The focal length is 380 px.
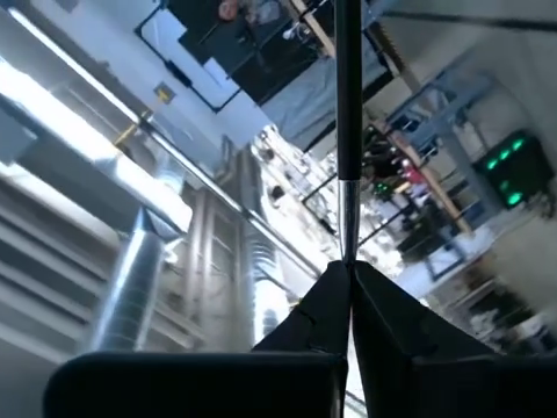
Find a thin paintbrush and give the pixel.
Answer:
[346,139]

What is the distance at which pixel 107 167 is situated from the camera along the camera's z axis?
291.1 cm

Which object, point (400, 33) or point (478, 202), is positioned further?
point (400, 33)

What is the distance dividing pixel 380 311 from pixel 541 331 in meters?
7.124

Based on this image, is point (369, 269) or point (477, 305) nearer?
point (369, 269)

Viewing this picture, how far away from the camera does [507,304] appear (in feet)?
19.085

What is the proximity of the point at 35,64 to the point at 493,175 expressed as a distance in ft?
12.735

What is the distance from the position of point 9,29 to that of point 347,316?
3.974 m

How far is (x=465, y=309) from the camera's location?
19.675 ft

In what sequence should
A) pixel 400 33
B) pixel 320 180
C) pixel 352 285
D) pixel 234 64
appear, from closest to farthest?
pixel 352 285 → pixel 400 33 → pixel 234 64 → pixel 320 180

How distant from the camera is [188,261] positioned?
3.433 m

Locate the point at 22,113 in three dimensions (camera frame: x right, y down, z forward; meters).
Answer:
(-1.667, -0.627, 2.604)

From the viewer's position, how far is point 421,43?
3.444m

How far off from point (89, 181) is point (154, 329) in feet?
3.871

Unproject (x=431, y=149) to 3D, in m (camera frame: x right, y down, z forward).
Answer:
(1.379, -0.540, 3.280)

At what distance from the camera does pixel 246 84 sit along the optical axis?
4242mm

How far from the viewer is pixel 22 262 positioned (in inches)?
92.87

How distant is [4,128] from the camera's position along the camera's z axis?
8.398 ft
